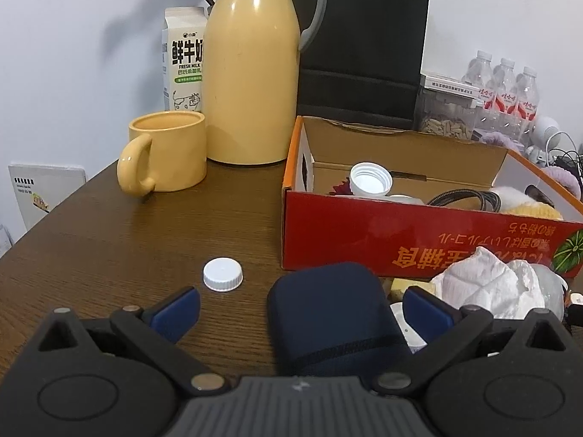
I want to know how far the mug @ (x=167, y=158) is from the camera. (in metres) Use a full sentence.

In this image, the depth of the mug @ (x=167, y=158) is roughly 0.33 m.

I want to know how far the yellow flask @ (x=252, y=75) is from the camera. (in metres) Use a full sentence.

In this image, the depth of the yellow flask @ (x=252, y=75) is roughly 0.37 m.

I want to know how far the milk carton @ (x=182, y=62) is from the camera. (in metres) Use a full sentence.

In this image, the depth of the milk carton @ (x=182, y=62) is roughly 0.44 m.

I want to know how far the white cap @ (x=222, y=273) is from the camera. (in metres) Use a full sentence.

In this image, the depth of the white cap @ (x=222, y=273) is roughly 0.22 m.

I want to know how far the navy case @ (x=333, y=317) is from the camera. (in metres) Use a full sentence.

In this image, the depth of the navy case @ (x=333, y=317) is roughly 0.17 m.

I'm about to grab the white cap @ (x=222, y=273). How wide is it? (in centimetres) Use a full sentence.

The white cap @ (x=222, y=273) is approximately 3 cm in width.

